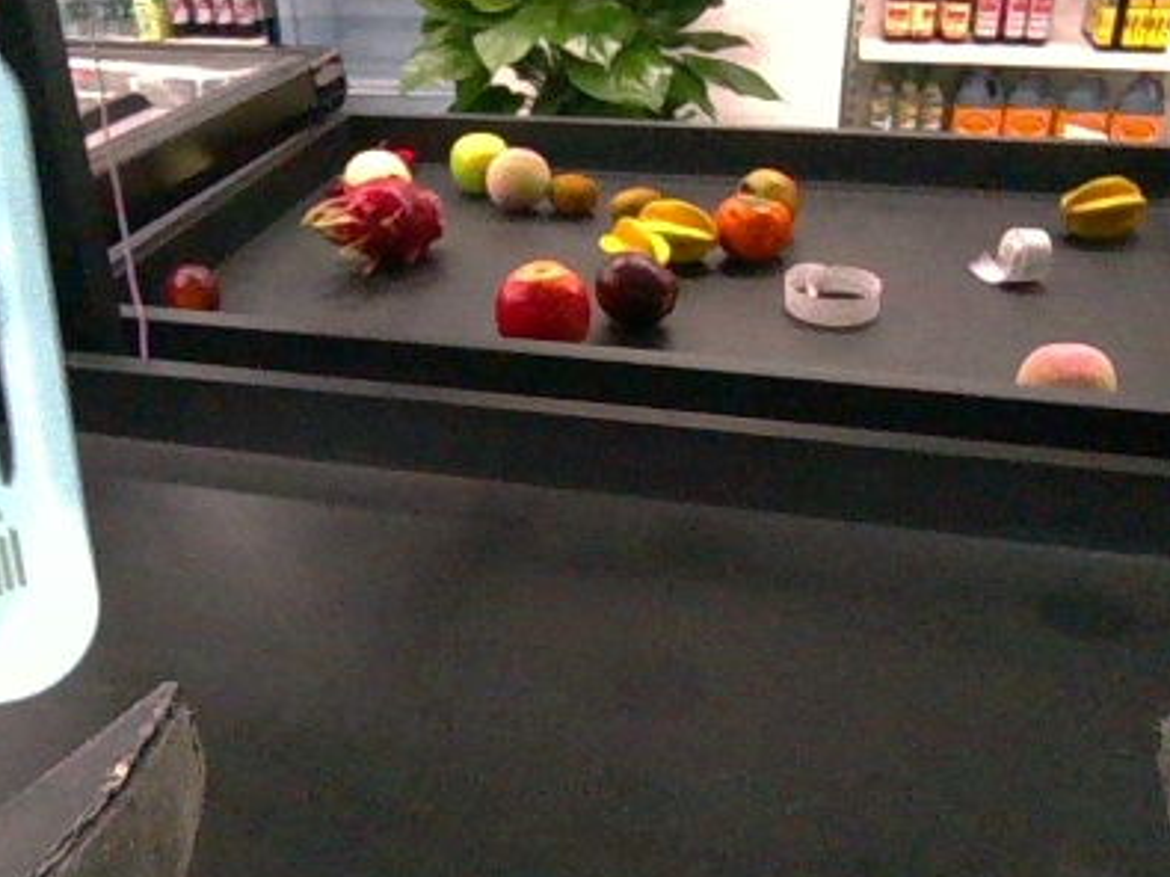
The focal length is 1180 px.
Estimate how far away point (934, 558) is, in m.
0.860
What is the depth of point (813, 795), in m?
0.670
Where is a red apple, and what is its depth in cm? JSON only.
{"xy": [543, 297], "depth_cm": 114.9}
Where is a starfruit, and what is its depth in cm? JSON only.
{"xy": [1097, 202], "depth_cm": 137.0}
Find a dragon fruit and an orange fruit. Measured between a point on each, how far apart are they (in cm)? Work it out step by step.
Dragon fruit: pixel (371, 220), depth ≈ 131.1 cm
Orange fruit: pixel (753, 220), depth ≈ 133.3 cm
Offset in the image plane ≈ 42.8 cm
Depth offset = 133.3 − 131.1 = 2.2 cm
Straight-line distance = √(offset in the image plane² + depth offset²) = √(42.8² + 2.2²) = 42.9 cm
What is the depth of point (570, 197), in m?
1.475
